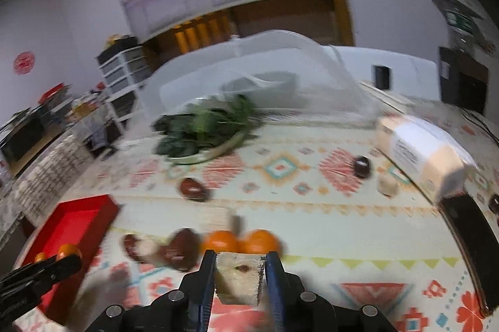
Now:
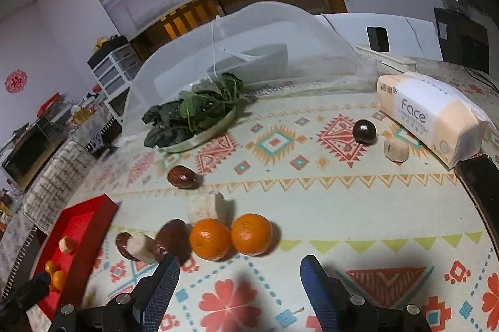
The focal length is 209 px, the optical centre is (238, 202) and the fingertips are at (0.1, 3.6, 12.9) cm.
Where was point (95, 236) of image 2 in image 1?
[95, 235]
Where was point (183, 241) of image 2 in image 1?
[195, 249]
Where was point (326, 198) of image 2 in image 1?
[325, 222]
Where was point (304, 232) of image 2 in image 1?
[305, 250]
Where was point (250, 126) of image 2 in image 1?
[257, 149]
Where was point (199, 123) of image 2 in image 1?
[209, 139]
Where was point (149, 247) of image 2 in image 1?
[159, 251]
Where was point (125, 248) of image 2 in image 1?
[132, 249]
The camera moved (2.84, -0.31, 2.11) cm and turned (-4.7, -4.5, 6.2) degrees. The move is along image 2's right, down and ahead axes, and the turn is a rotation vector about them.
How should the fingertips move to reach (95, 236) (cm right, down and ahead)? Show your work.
In image 1: (95, 235)
Lens distortion: too large to triangulate
Estimated depth ≈ 27.0 cm
Right of the camera ≈ -22.5 cm
Down from the camera ≈ 5.4 cm
From the fingertips = (right, down, depth) − fingertips = (-22.5, 5.4, 27.0) − (0.1, 3.6, 12.9) = (-22.6, 1.8, 14.1) cm
Between the fingers? no
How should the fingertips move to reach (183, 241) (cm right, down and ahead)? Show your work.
In image 1: (195, 249)
Lens distortion: small
With the camera's turn undone = (195, 249) rotated by (4.7, 4.5, -6.2) degrees = (217, 234)
Shift in x = 217 − 183 = 34 px
Pixels from centre = 217 − 238 = -21 px
Depth = (focal length × move right − pixels from centre × move ahead) / shift = (209 × 2.84 − (-21) × 2.11) / 34 = (593.56 − (-44.31)) / 34 = 637.87 / 34 = 18.8 cm
Right of the camera ≈ -5.2 cm
Down from the camera ≈ 3.7 cm
From the fingertips = (right, down, depth) − fingertips = (-5.2, 3.7, 18.8) − (0.1, 3.6, 12.9) = (-5.3, 0.1, 5.9) cm
Between the fingers? no
